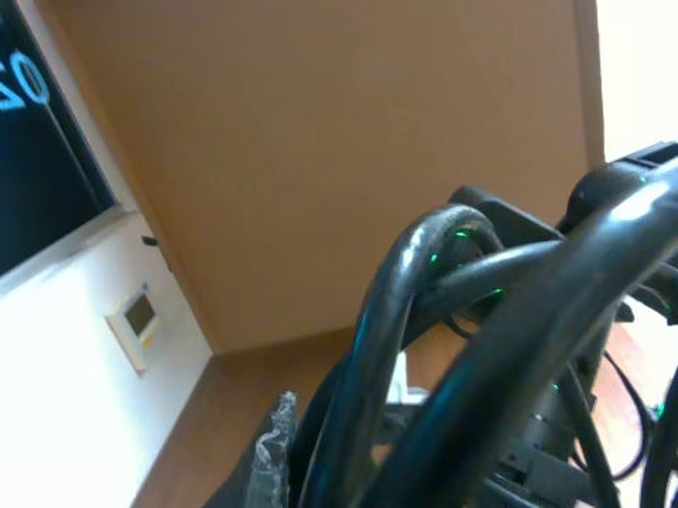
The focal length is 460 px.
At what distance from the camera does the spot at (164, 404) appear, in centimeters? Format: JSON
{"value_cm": 84.7}
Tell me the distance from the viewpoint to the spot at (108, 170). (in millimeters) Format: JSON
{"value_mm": 905}
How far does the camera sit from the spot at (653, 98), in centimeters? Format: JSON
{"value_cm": 196.0}
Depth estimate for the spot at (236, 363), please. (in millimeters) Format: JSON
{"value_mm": 995}
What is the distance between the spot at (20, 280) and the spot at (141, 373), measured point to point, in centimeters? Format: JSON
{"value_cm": 26.4}
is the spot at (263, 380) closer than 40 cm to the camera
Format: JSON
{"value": false}
